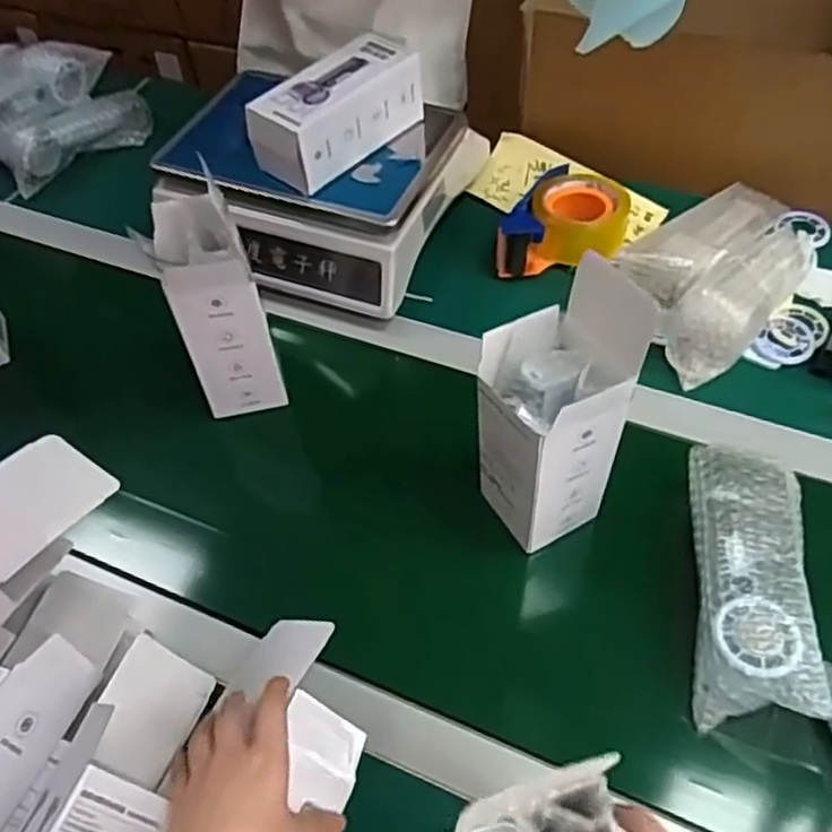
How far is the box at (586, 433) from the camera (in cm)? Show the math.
Edges: (609, 261), (521, 546)
Physical size ≈ 21.9 cm
Size in the image = √((609 − 521)² + (546 − 261)²) = 298 px
Focal length ≈ 780 px
Depth = focal length × physical size / size in the image = 780 × 21.9 / 298 = 57.3 cm
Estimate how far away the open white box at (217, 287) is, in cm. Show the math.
Edges: (169, 200), (266, 410)
Physical size ≈ 19.9 cm
Size in the image = √((266 − 169)² + (410 − 200)²) = 231 px
Depth = focal length × physical size / size in the image = 780 × 19.9 / 231 = 67.2 cm
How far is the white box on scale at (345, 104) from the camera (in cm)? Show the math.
Edges: (257, 163), (420, 64)
Physical size ≈ 18.6 cm
Size in the image = √((420 − 257)² + (163 − 64)²) = 191 px
Depth = focal length × physical size / size in the image = 780 × 18.6 / 191 = 76.0 cm
